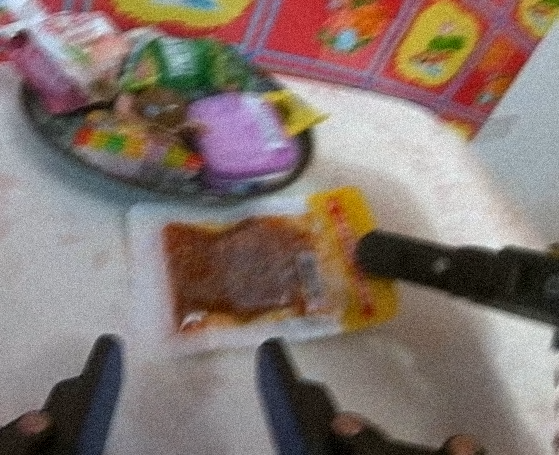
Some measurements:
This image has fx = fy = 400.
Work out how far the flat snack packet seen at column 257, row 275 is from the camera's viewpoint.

16.5 cm

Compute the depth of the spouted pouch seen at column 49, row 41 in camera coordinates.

15.9 cm

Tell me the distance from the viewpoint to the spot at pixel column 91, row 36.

19.1 cm

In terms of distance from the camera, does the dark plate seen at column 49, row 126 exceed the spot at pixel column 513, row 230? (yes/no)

no

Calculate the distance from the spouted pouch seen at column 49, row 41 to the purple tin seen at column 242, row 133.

11.0 cm

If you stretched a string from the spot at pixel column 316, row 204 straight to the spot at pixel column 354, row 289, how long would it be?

4.6 cm

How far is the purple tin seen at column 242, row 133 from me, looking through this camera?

19.3 cm

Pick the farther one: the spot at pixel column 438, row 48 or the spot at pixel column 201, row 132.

the spot at pixel column 438, row 48

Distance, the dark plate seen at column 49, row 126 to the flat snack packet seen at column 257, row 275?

12.5 cm

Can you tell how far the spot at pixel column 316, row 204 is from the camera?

19.2 cm

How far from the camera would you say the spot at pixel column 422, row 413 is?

17.1 cm

